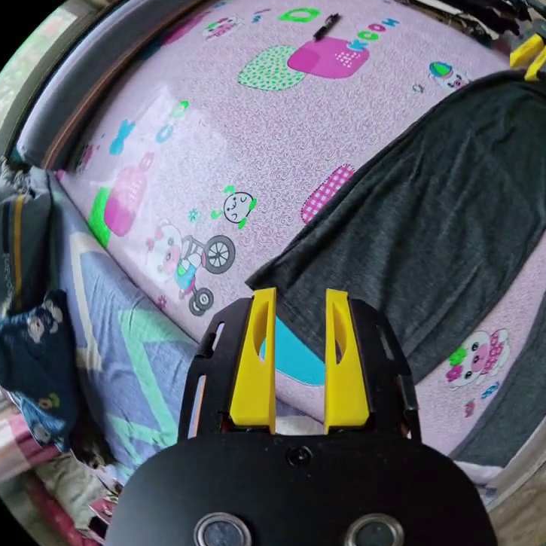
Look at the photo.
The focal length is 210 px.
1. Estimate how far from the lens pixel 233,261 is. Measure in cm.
Approx. 29.0 cm.
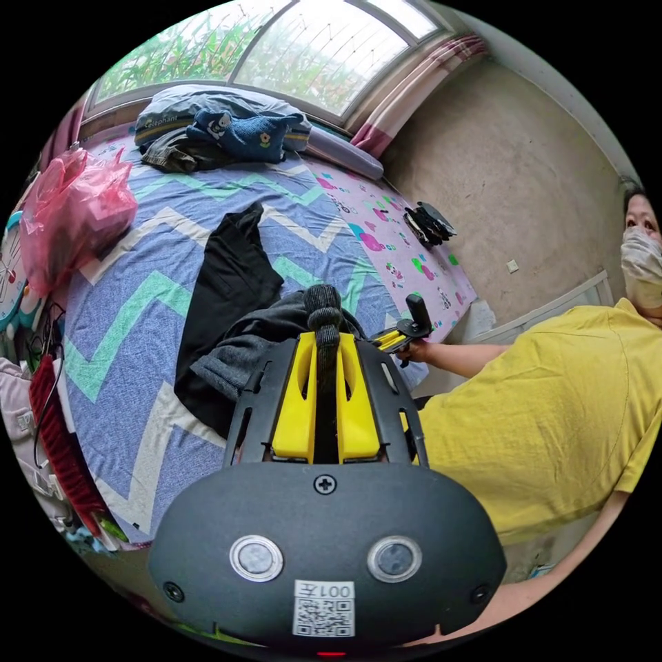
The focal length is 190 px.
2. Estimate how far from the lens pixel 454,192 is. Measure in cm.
Approx. 113.4 cm.
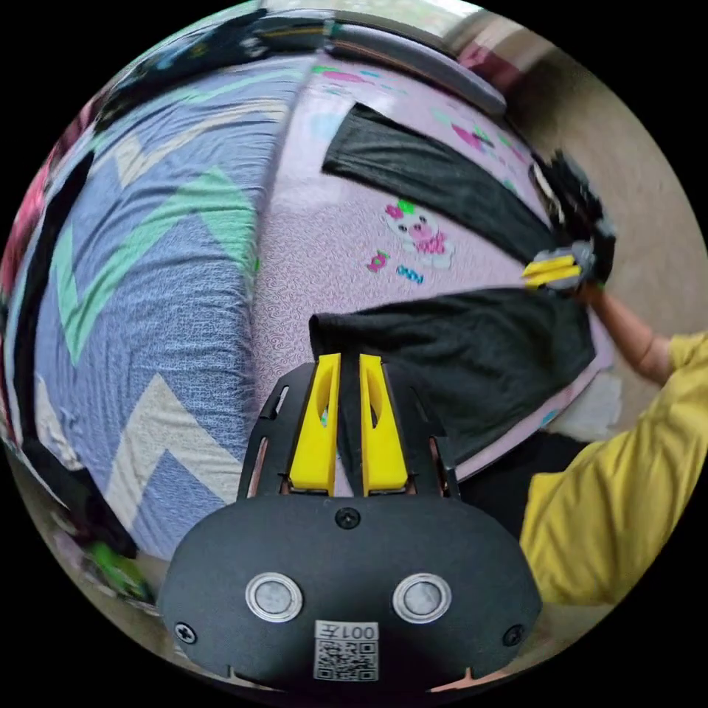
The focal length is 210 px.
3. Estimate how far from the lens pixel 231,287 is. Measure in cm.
Approx. 15.5 cm.
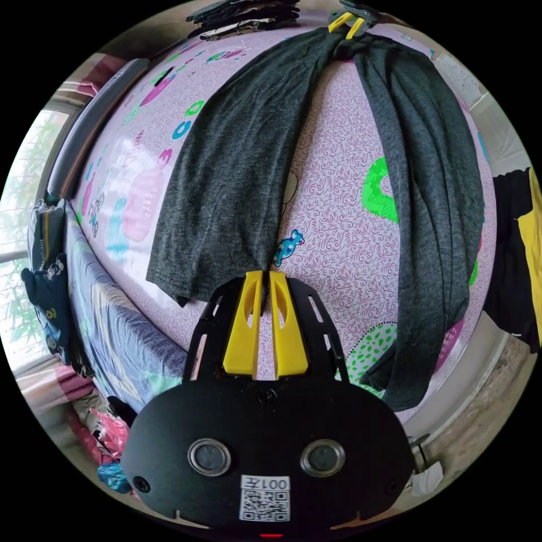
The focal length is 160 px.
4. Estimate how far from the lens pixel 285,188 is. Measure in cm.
Approx. 13.1 cm.
